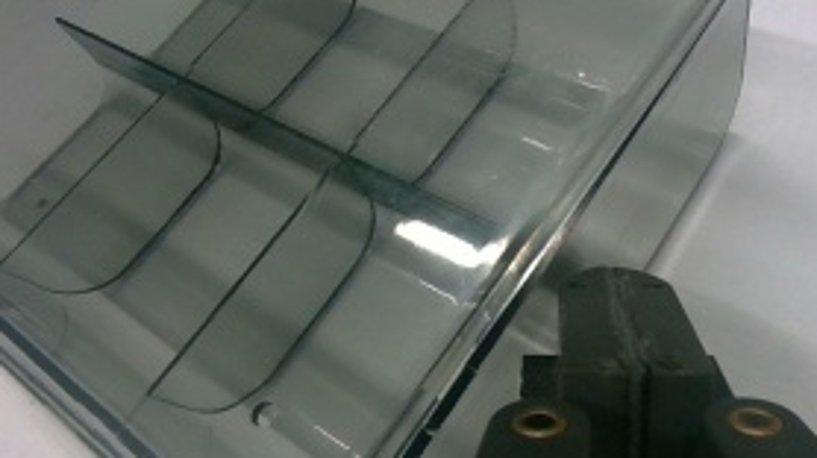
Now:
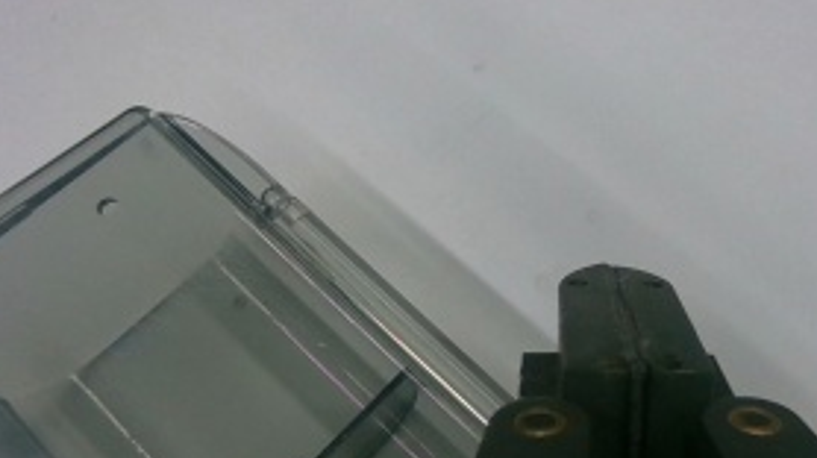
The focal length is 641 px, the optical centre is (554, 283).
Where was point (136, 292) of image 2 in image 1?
[83, 106]
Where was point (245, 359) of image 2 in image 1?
[150, 119]
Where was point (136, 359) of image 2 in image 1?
[83, 140]
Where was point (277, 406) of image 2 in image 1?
[171, 138]
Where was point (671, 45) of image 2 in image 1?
out of view
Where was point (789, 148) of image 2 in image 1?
out of view
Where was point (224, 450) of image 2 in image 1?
[137, 171]
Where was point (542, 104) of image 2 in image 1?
out of view
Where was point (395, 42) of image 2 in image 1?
out of view
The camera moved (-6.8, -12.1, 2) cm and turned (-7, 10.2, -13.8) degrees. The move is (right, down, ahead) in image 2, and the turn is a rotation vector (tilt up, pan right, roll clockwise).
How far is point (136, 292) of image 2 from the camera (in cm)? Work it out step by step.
Match in image 1: (83, 106)
Lens distortion: small
Without the rotation = (83, 106) rotated by (7, -10.2, 13.8) degrees = (-74, -171)
Disparity in y = -171 - 292 = -463 px
Pixels from centre = -171 - 283 = -454 px
Depth = (focal length × move down - pixels from centre × move ahead) / disparity = (641 × (-12.1) - (-454) × 2) / (-463) = (-7756.1 - (-908)) / (-463) = -6848.1 / (-463) = 14.8 cm
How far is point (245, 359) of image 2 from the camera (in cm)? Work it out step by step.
Match in image 1: (150, 119)
Lens distortion: small
Without the rotation = (150, 119) rotated by (7, -10.2, 13.8) degrees = (15, -125)
Disparity in y = -125 - 359 = -484 px
Pixels from centre = -125 - 283 = -408 px
Depth = (focal length × move down - pixels from centre × move ahead) / disparity = (641 × (-12.1) - (-408) × 2) / (-484) = (-7756.1 - (-816)) / (-484) = -6940.1 / (-484) = 14.3 cm
